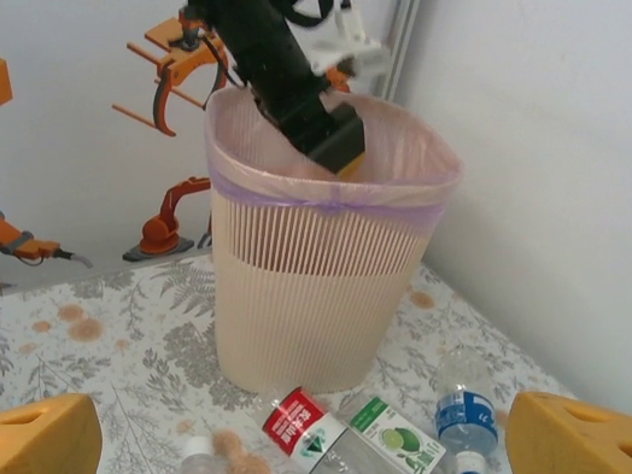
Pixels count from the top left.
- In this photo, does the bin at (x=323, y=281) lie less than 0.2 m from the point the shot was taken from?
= no
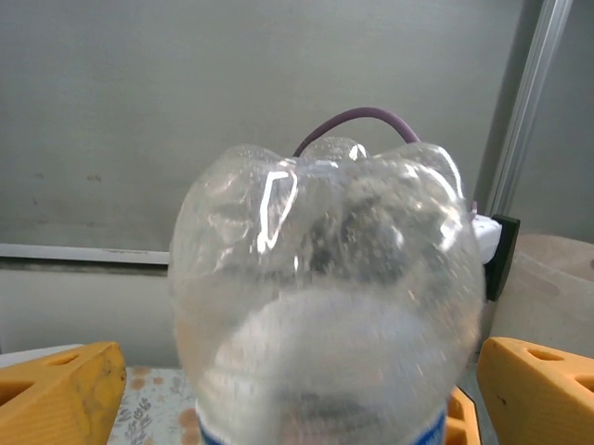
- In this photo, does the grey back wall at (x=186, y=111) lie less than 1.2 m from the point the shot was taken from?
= yes
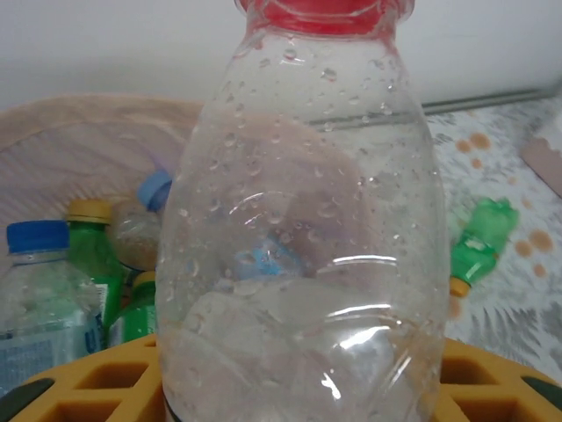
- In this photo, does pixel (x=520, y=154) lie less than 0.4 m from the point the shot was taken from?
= no
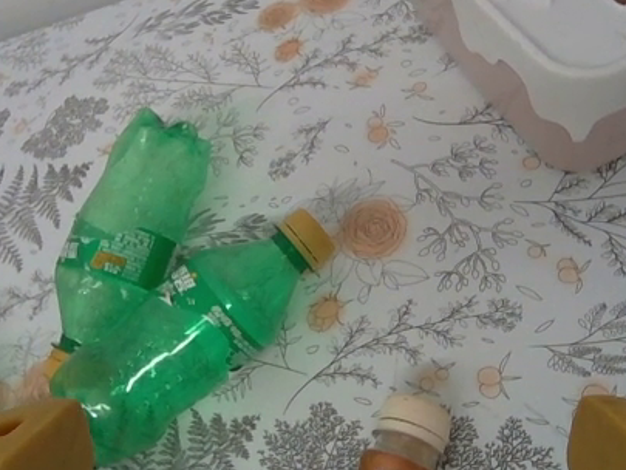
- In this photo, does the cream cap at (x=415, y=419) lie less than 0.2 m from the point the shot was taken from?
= no
